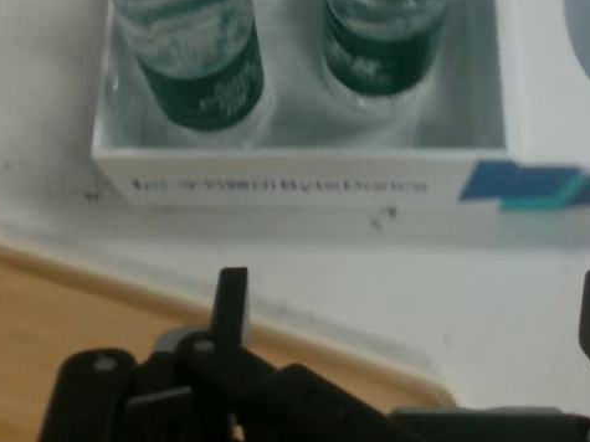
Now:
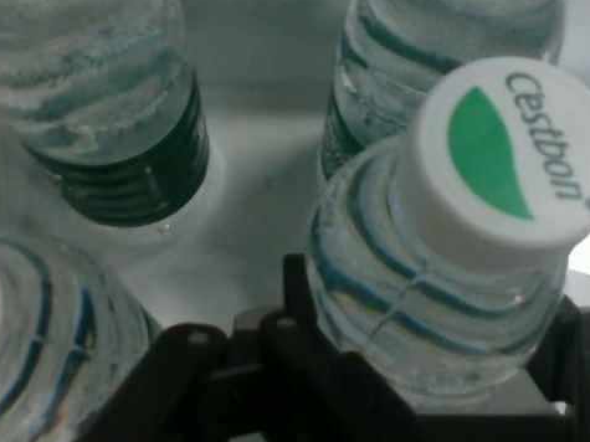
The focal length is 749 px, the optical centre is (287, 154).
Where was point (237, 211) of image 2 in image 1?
out of view
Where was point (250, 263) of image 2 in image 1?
[303, 20]
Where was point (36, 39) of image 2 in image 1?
out of view
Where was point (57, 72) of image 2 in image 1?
out of view
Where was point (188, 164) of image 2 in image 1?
out of view
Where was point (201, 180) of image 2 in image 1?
out of view
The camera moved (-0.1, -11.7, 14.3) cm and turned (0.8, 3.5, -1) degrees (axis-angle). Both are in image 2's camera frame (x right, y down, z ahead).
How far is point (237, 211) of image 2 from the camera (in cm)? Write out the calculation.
Same point in image 1: out of view, so can't triangulate
Estimated depth ≈ 31.0 cm
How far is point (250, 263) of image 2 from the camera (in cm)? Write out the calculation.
Same point in image 1: (303, 20)
Lens distortion: small
Without the rotation = (303, 20) rotated by (-0.8, -3.5, 1) degrees = (259, 31)
Disparity in y = 31 - 263 = -232 px
Pixels from centre = 31 - 154 = -123 px
Depth = (focal length · move down - pixels from centre · move ahead) / disparity = (749 · (-11.7) - (-123) · 14.3) / (-232) = (-8763.3 - (-1758.9)) / (-232) = -7004.4 / (-232) = 30.2 cm
